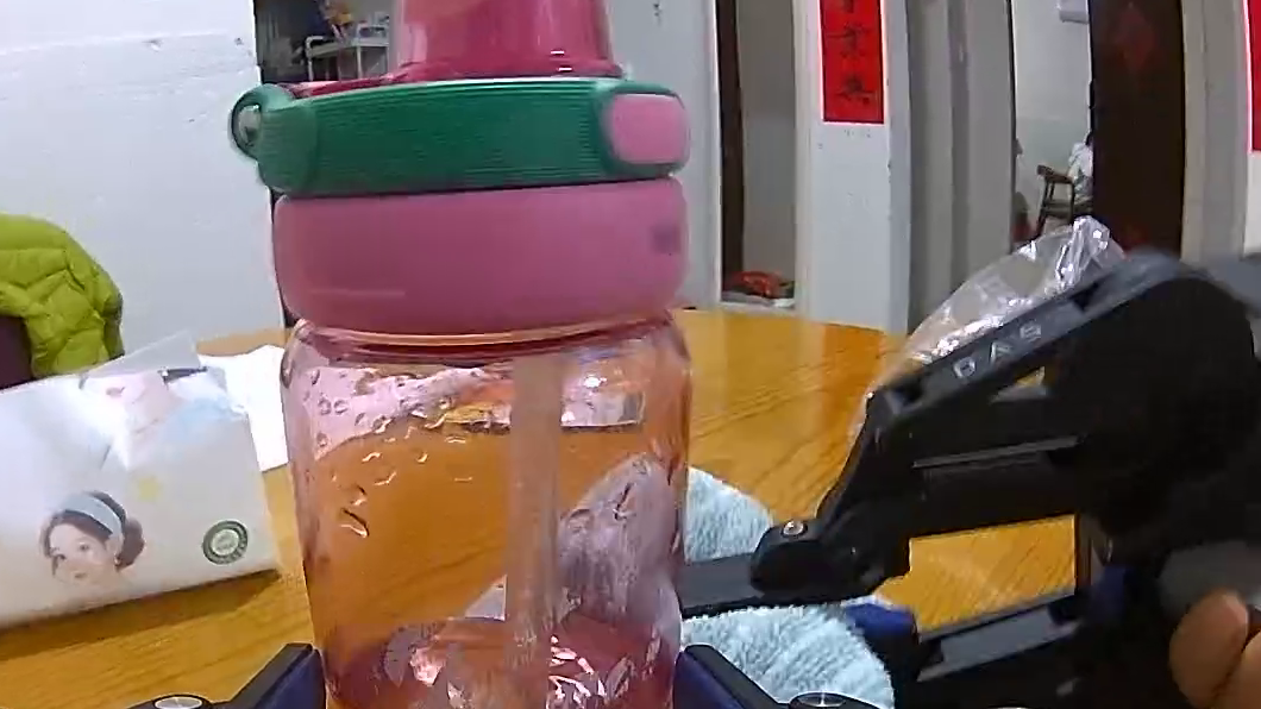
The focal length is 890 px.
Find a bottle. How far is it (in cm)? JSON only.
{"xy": [480, 224], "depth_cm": 9.8}
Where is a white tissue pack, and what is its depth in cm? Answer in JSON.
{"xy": [117, 481], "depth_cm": 30.6}
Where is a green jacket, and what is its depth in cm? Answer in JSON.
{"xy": [17, 267], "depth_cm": 124.0}
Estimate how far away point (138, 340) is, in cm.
162.1
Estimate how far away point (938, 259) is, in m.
3.27
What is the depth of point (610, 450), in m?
0.11
